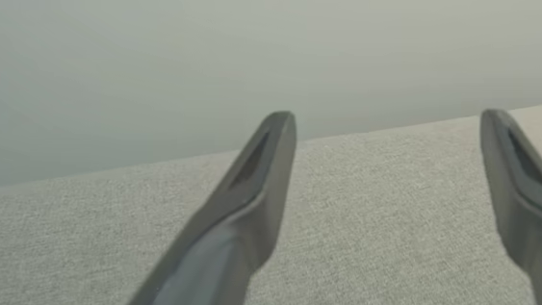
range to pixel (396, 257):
27.5 cm
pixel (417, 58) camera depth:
61.9 cm
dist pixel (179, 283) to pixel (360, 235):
23.2 cm
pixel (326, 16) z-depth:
56.0 cm
